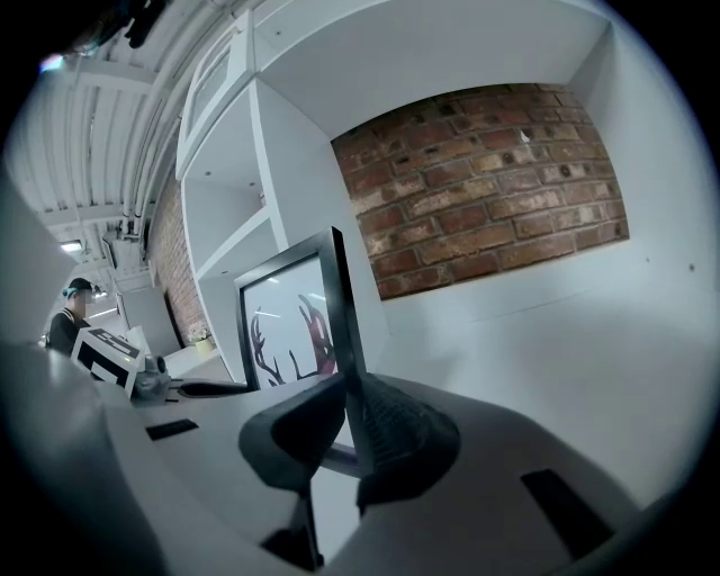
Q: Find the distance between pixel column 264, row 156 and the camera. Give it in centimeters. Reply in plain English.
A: I'd say 14.2 cm.
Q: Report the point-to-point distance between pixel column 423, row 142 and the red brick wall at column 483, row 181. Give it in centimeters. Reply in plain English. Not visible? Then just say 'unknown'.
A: Roughly 17.5 cm in a straight line.
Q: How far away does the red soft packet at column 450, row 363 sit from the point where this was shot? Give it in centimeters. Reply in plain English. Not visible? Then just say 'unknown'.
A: unknown
